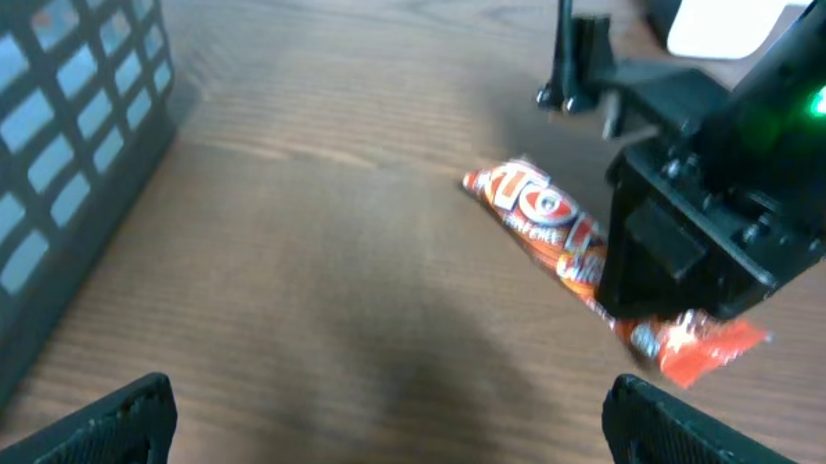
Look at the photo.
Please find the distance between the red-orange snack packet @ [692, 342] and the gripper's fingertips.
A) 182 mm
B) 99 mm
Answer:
A)
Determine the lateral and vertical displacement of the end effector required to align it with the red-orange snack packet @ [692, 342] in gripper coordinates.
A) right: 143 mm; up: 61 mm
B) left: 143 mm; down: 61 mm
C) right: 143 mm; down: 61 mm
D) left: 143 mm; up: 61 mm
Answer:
C)
